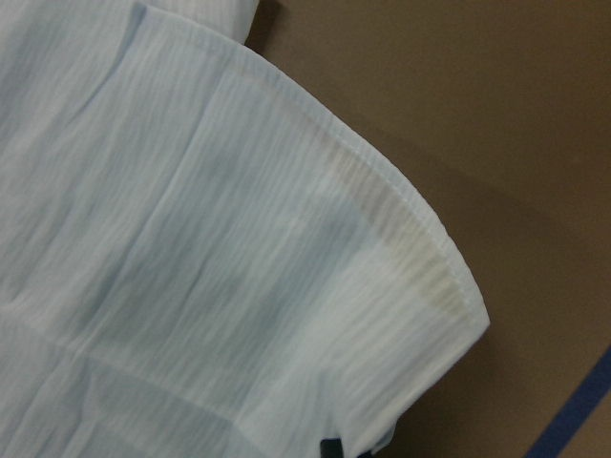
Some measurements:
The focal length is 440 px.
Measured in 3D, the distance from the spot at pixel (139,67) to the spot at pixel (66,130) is 5 cm.
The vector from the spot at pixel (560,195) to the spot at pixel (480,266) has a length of 4 cm.
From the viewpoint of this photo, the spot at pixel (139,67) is 21 cm away.
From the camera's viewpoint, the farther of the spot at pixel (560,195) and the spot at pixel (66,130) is the spot at pixel (66,130).
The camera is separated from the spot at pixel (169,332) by 20 cm.
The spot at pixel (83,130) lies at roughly 21 cm from the camera.
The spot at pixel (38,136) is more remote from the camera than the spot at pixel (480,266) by 3 cm.
